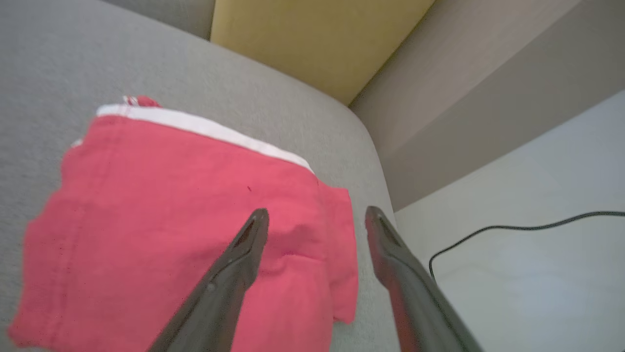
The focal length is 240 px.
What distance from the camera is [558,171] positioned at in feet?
1.43

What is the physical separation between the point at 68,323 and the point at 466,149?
57.3cm

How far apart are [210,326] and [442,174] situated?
591mm

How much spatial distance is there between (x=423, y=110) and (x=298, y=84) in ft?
0.69

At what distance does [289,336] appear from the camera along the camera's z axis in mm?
135

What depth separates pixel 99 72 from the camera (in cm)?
21.4

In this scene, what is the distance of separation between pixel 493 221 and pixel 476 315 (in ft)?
0.72

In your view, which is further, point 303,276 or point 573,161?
point 573,161

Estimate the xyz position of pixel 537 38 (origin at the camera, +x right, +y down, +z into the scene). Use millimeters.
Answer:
(274, -192, 277)

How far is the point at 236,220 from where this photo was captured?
0.14m

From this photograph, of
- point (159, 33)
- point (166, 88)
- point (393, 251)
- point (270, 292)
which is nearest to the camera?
point (393, 251)

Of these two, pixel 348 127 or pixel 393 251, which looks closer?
pixel 393 251

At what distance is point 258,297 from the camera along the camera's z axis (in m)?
0.14

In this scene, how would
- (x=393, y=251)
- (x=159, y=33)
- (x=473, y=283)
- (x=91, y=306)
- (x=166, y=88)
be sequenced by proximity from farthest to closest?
1. (x=473, y=283)
2. (x=159, y=33)
3. (x=166, y=88)
4. (x=91, y=306)
5. (x=393, y=251)

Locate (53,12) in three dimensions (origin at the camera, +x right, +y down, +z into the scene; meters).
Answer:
(-0.263, -0.186, 0.223)

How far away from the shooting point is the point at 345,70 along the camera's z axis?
1.497 feet

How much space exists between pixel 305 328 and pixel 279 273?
0.04 metres

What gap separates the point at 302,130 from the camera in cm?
33.0

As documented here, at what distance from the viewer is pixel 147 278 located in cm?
11.7

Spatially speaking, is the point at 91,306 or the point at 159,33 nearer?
the point at 91,306

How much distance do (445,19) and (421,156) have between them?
22.7 centimetres

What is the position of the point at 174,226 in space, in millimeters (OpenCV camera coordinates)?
(-75, 16, 130)

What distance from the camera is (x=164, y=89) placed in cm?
24.2
